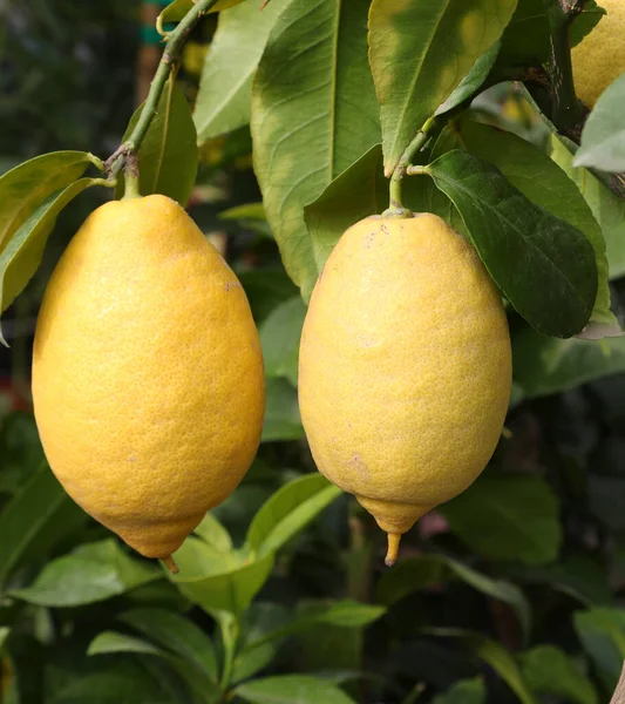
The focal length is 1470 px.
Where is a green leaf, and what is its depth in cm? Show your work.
Position in the image: (548, 197)
Edges: (466, 120), (620, 333)
Span in the image = √((620 − 466)² + (333 − 120)²) = 263 px
Actual span ≈ 7.4 cm
Depth = focal length × actual span / span in the image = 1470 × 7.4 / 263 = 41.4 cm
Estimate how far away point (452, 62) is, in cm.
37.3
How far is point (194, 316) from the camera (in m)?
0.394
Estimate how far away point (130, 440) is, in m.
0.388
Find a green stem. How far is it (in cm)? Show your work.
Position in the image: (403, 168)
Edges: (388, 215), (430, 117)
Span in the image = √((430 − 388)² + (215 − 117)²) = 107 px
Actual span ≈ 2.8 cm
Depth = focal length × actual span / span in the image = 1470 × 2.8 / 107 = 38.5 cm
